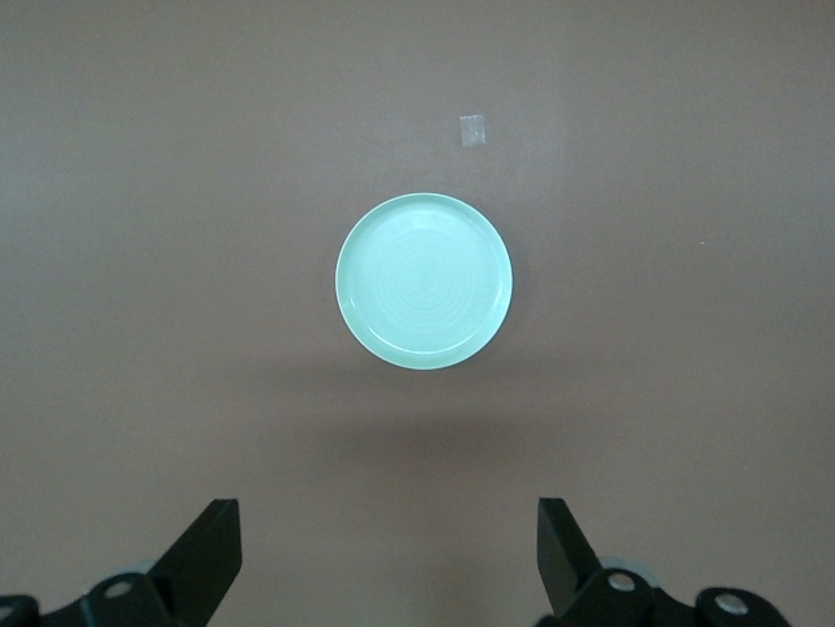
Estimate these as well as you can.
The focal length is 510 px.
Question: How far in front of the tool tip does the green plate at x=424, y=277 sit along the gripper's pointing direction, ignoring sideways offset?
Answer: Roughly 38.7 cm

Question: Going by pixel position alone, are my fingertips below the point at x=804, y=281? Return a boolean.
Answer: True

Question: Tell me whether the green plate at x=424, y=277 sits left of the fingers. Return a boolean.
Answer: False

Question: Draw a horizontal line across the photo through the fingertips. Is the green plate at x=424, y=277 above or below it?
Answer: Above

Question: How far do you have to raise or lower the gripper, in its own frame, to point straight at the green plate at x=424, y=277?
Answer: 7.3 cm up

